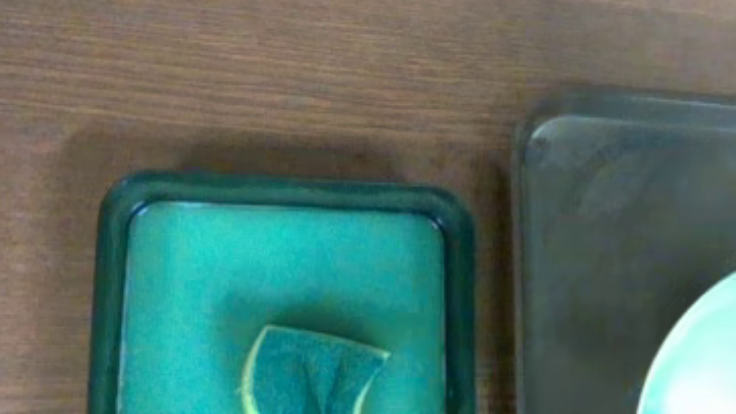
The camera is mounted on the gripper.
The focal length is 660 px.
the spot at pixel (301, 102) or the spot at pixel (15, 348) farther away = spot at pixel (301, 102)
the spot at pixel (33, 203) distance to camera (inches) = 14.2
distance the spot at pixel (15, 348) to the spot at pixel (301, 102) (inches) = 8.0
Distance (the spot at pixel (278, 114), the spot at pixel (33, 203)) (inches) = 5.6
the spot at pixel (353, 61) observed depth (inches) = 16.2
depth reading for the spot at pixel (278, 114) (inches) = 15.6
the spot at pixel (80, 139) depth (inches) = 14.7
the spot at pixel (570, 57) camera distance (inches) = 17.2
